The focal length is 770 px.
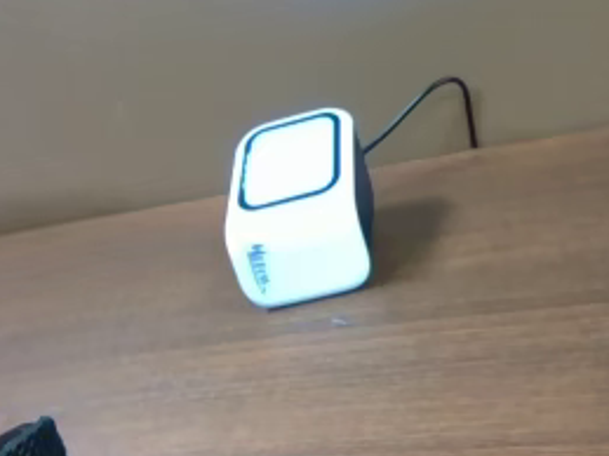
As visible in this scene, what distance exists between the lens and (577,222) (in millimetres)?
471

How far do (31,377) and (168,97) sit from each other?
26.5cm

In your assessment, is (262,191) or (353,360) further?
(262,191)

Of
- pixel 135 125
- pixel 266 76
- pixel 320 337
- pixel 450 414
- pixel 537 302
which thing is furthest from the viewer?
pixel 135 125

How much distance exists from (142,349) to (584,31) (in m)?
0.390

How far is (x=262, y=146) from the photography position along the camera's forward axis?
1.803ft

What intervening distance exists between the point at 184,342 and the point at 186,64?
0.264 m

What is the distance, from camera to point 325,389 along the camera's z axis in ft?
1.384

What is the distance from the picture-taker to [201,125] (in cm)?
70.2

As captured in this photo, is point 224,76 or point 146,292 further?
point 224,76

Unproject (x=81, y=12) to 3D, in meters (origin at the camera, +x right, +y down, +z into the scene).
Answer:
(-0.186, -0.184, 0.678)

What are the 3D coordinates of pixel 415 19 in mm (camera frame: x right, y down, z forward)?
(87, -163, 586)

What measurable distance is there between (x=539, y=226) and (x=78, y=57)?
438mm

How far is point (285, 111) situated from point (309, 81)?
0.124ft

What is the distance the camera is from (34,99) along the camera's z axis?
29.30 inches

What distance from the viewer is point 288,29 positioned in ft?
2.048

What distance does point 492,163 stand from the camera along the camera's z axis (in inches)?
23.23

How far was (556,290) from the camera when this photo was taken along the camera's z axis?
419 mm

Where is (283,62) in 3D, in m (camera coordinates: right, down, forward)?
(-0.016, -0.139, 0.642)

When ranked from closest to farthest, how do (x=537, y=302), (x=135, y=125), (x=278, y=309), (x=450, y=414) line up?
(x=450, y=414), (x=537, y=302), (x=278, y=309), (x=135, y=125)

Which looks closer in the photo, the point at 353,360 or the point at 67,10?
the point at 353,360

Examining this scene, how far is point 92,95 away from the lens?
720mm

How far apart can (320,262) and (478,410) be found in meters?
0.161
